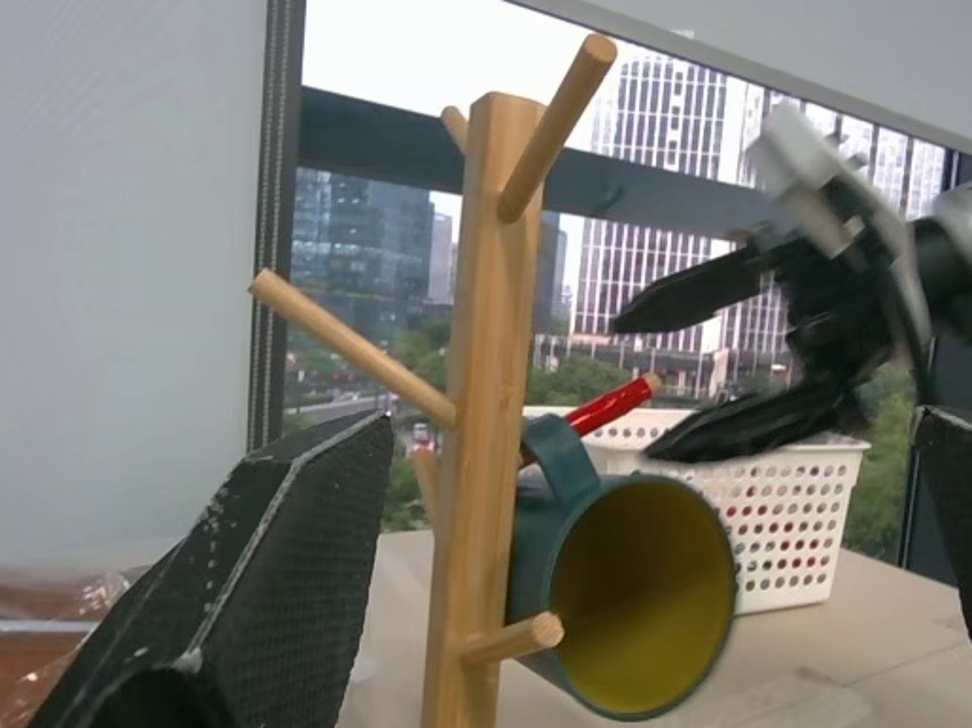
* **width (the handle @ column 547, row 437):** 15 mm.
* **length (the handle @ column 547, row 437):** 28 mm.
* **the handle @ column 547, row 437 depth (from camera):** 239 mm.
